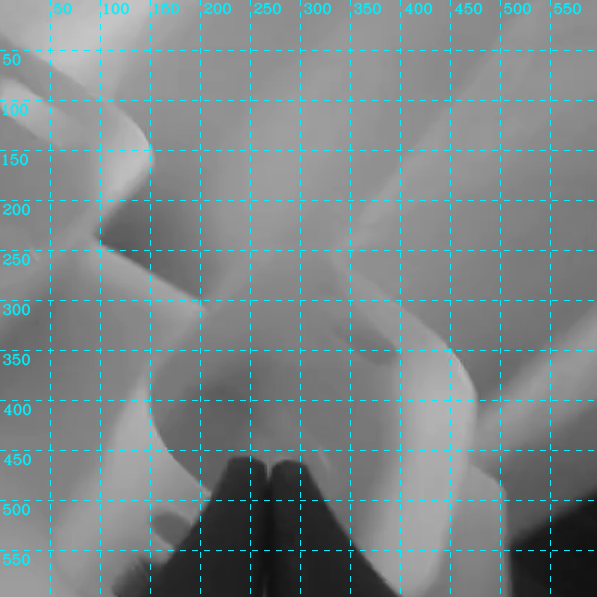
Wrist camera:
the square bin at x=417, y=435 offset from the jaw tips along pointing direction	33 centimetres
